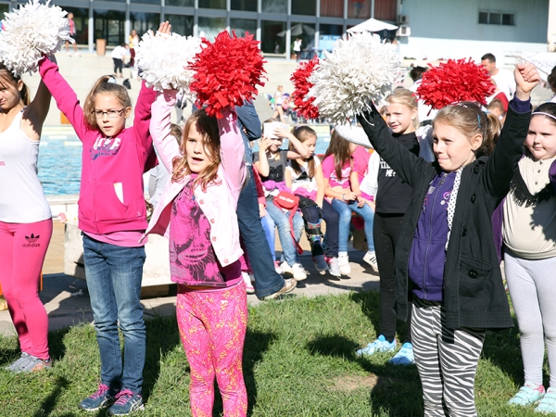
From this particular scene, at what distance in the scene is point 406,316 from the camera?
3653mm

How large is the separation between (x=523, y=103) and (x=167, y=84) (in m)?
1.66

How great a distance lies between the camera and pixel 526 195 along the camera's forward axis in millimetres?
4510

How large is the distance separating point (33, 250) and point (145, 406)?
1.35 meters

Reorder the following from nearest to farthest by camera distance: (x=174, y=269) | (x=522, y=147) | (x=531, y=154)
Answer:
(x=522, y=147) < (x=174, y=269) < (x=531, y=154)

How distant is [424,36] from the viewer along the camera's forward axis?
1920 inches

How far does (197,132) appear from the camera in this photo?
3.61m

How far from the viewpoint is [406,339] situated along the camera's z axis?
561 cm

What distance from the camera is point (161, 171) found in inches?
246

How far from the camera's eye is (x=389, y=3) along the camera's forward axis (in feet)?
157

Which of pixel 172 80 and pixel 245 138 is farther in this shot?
pixel 245 138

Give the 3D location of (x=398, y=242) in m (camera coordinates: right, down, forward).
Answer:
(0.63, 0.18, 3.67)

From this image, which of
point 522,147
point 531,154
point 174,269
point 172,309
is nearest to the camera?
point 522,147

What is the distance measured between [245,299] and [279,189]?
4306 mm

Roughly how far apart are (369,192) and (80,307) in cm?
282

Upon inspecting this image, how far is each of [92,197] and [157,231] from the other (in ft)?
1.75

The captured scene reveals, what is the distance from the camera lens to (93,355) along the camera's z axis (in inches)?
200

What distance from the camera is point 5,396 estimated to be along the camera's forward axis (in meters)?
4.41

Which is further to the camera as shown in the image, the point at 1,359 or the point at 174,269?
the point at 1,359

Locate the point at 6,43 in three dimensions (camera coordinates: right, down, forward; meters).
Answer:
(-1.66, -1.01, 4.29)

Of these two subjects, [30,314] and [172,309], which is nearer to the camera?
[30,314]

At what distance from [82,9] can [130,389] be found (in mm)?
36150

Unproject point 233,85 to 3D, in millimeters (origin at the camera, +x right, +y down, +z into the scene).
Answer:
(-198, -551, 3171)
